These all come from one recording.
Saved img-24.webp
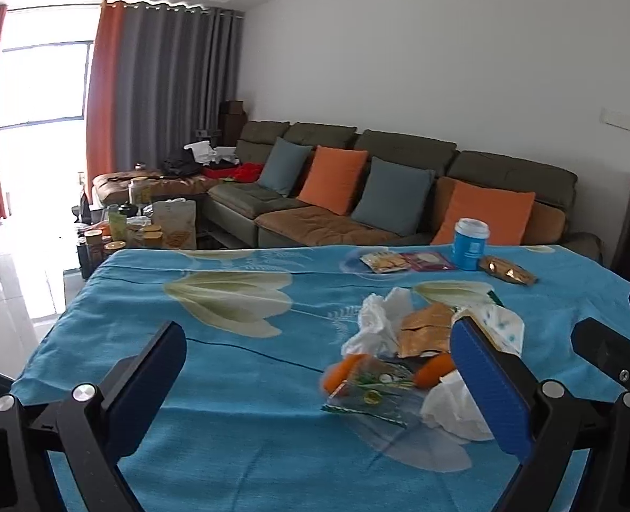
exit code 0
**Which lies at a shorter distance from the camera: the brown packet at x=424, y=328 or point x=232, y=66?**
The brown packet at x=424, y=328 is closest.

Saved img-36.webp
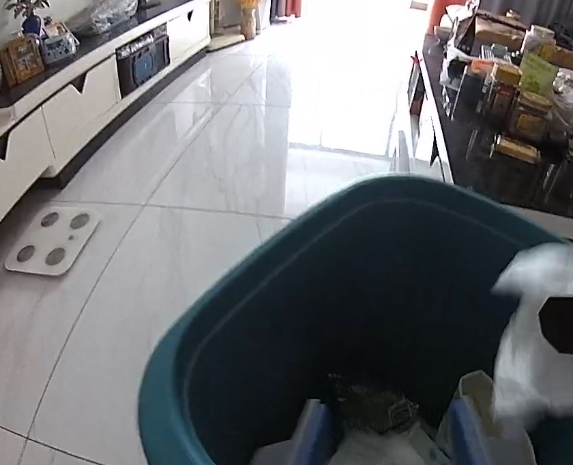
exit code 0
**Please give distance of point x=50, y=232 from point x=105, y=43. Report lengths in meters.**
roughly 0.81 m

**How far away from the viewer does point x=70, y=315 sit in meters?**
I'd estimate 1.00 m.

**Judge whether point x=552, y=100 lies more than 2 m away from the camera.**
no

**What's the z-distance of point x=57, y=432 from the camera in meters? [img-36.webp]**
Maybe 0.75 m.

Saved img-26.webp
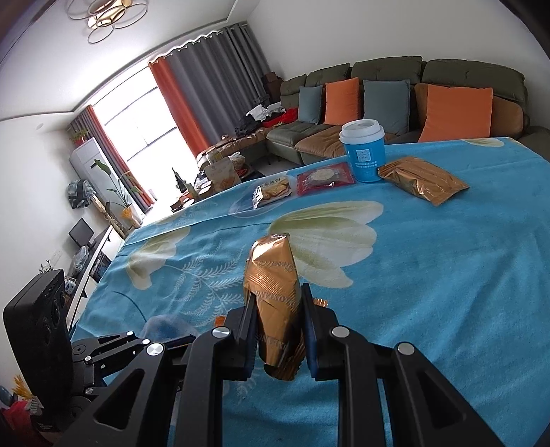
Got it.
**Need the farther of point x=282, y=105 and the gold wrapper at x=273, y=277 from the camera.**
point x=282, y=105

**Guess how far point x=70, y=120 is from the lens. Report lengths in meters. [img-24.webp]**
That's 2.65 m.

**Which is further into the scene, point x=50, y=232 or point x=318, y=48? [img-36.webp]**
That would be point x=318, y=48.

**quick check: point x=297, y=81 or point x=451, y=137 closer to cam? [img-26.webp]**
I'd say point x=451, y=137.

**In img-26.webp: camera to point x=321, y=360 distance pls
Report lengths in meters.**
It's roughly 0.06 m from the lens.

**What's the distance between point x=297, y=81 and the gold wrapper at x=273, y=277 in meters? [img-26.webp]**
Around 2.81 m, point to point.

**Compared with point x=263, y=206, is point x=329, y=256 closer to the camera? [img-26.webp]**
yes

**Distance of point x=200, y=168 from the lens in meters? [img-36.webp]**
1.52 m.

